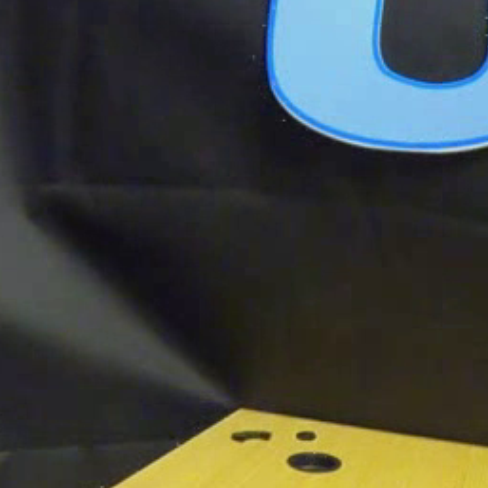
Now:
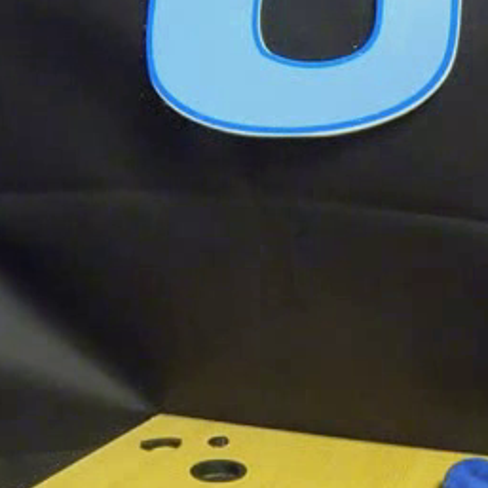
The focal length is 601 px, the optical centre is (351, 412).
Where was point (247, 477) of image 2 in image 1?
[341, 469]
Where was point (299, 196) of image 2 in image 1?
[405, 206]
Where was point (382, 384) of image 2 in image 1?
[469, 386]
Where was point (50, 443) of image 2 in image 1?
[132, 433]
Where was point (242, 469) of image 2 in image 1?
[335, 462]
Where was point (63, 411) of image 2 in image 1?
[147, 401]
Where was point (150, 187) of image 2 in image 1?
[259, 188]
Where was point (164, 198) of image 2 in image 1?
[271, 200]
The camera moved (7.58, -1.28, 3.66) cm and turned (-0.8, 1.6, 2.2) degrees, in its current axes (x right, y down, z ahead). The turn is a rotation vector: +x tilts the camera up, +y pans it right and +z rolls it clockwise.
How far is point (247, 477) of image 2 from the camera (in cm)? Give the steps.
In image 1: (341, 469)
Lens distortion: too large to triangulate
Depth by eye ≈ 56.7 cm
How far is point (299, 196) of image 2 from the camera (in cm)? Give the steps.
In image 1: (405, 206)
Lens distortion: too large to triangulate
Depth by eye ≈ 52.0 cm
